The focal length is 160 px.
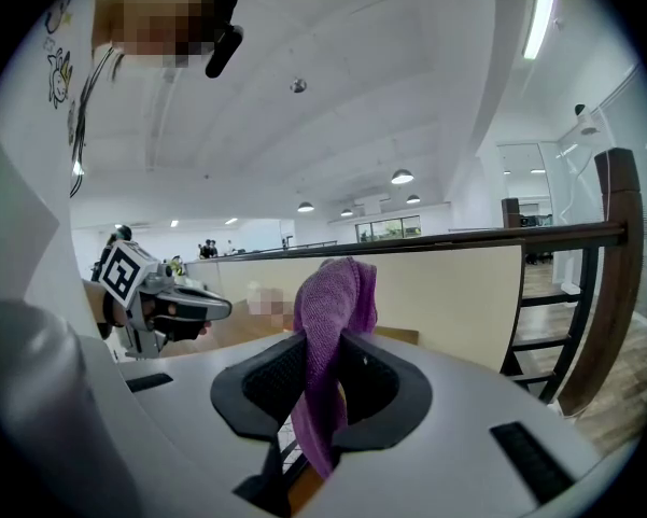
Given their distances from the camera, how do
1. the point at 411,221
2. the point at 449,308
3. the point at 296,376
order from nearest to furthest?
the point at 296,376
the point at 449,308
the point at 411,221

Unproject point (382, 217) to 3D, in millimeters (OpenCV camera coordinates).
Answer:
(2311, -1625, 5989)

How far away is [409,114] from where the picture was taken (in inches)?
93.57

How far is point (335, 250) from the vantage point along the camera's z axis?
1.987 ft

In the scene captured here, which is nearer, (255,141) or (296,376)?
(296,376)

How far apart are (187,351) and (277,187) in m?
5.700

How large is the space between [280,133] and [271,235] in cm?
363.7

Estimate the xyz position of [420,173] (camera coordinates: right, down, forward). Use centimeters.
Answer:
(316.3, -274.4, 442.9)

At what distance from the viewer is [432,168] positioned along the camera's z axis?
4.077 m

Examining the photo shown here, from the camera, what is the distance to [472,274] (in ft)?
1.132

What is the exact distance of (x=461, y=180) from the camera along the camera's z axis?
2.815 meters

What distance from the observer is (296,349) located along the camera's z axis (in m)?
0.084

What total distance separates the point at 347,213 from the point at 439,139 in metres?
4.044

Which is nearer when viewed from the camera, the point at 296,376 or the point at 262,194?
the point at 296,376

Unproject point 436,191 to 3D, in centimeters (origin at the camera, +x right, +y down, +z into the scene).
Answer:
(392.9, -231.8, 468.9)

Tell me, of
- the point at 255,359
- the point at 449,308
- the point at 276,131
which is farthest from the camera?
the point at 276,131

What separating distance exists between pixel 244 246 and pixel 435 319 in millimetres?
6176

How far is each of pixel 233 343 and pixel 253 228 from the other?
5.850m

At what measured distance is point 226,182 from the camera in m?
4.079

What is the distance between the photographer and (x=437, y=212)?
477.8 centimetres

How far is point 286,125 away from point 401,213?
15.673 feet

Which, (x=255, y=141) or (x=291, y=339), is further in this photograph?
(x=255, y=141)

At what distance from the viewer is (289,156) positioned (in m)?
3.694
